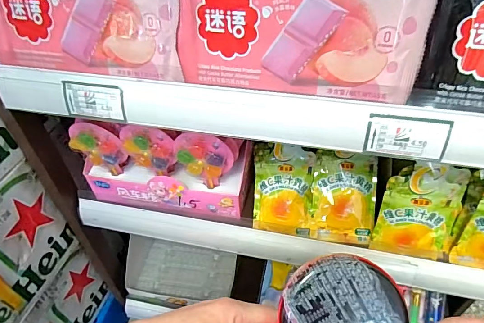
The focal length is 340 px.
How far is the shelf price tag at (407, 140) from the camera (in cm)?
28.0
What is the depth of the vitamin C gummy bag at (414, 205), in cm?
39.1
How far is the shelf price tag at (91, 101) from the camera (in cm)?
33.2
